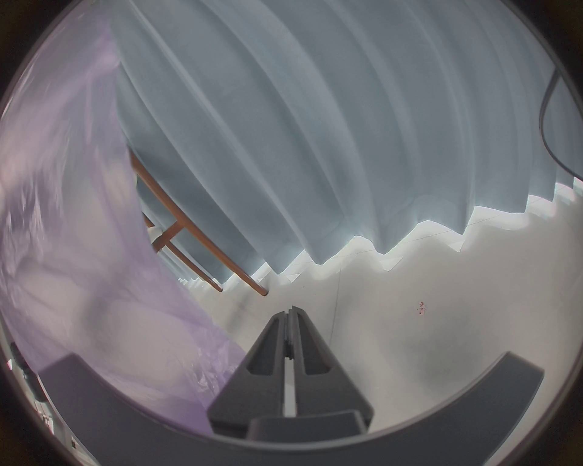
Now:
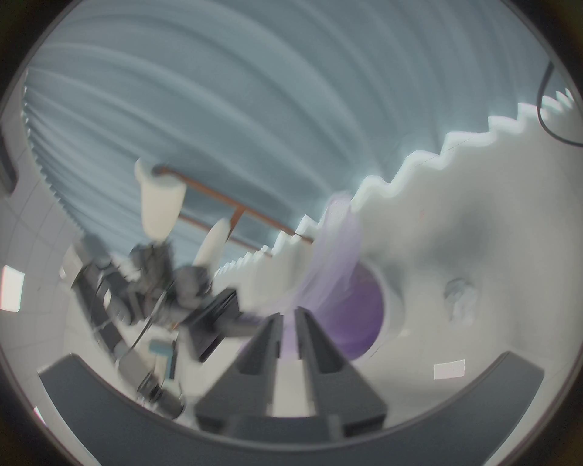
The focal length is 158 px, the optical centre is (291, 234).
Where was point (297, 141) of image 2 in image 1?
[277, 160]
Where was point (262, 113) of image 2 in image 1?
[243, 111]
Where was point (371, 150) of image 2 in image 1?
[373, 201]
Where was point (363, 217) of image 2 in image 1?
[338, 287]
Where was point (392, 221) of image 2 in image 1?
[374, 305]
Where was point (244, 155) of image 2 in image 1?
[213, 160]
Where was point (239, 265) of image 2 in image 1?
[190, 285]
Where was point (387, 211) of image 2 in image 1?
[371, 289]
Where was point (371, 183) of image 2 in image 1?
[360, 245]
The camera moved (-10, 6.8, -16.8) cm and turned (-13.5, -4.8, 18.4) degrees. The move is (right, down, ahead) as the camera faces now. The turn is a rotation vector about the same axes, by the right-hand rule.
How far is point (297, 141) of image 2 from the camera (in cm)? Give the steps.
Match in image 1: (277, 160)
Lens distortion: too large to triangulate
Depth ≈ 50.5 cm
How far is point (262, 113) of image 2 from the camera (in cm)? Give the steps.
Match in image 1: (243, 111)
Lens distortion: too large to triangulate
Depth ≈ 42.2 cm
